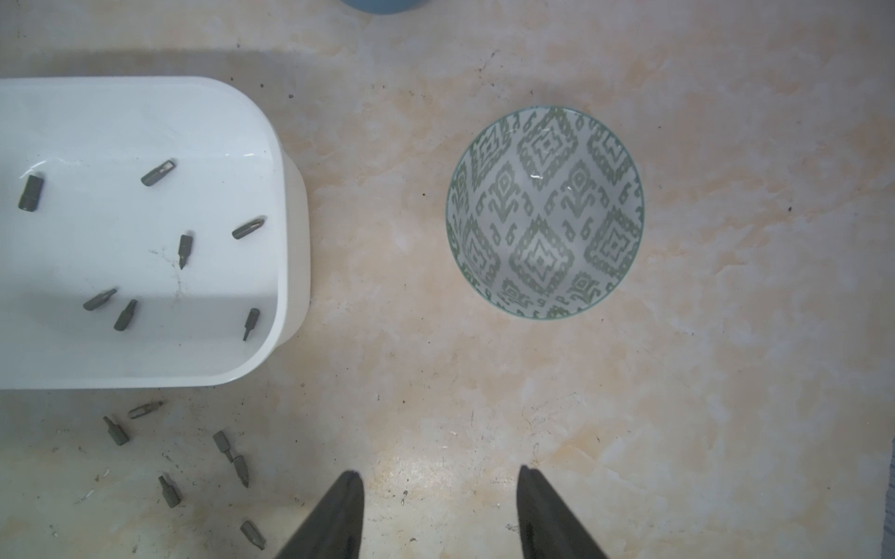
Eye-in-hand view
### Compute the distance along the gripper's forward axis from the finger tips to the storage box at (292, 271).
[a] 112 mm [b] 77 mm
a

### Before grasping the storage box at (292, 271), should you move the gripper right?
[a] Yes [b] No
b

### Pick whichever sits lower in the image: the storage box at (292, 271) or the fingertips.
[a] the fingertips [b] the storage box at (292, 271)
a

